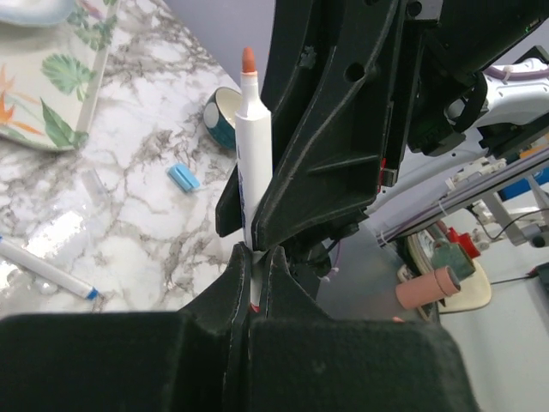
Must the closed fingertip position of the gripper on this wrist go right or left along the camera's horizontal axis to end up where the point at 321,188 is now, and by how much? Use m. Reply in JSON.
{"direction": "right", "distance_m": 0.026}

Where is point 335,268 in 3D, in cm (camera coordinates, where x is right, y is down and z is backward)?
(11.7, 11.5, -66.6)

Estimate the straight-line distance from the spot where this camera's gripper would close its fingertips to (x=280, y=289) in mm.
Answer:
58

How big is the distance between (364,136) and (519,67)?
0.322 metres

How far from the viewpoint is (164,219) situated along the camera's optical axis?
434mm

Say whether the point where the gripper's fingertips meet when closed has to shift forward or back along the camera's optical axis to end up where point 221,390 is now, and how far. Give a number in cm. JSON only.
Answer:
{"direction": "back", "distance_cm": 8.9}

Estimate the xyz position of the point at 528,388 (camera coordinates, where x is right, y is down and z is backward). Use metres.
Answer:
(1.532, 1.083, -2.024)

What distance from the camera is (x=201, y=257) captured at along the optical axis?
448 millimetres

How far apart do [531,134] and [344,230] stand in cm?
27.5

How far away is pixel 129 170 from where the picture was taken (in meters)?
0.431

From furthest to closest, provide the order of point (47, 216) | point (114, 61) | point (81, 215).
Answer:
1. point (114, 61)
2. point (81, 215)
3. point (47, 216)

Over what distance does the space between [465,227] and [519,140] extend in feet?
4.046

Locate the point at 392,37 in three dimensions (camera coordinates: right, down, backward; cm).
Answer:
(4.7, -7.0, -13.5)

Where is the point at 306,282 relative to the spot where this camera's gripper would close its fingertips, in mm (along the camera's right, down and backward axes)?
(58, 107, -433)

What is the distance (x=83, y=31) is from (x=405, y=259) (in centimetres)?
89.6

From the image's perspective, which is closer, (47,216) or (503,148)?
(47,216)

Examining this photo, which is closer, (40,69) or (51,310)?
(51,310)

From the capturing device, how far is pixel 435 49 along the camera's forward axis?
20.1cm

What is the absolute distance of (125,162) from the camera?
0.432 m

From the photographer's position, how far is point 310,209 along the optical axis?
144mm

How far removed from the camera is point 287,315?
0.246 ft

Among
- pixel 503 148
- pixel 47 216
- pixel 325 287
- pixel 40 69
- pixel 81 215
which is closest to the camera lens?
pixel 47 216

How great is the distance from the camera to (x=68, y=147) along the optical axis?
0.366 m

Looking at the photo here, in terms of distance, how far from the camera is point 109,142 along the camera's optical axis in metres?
0.430

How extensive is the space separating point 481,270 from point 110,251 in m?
1.774

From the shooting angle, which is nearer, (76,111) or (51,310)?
(51,310)

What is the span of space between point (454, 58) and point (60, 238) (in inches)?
14.46
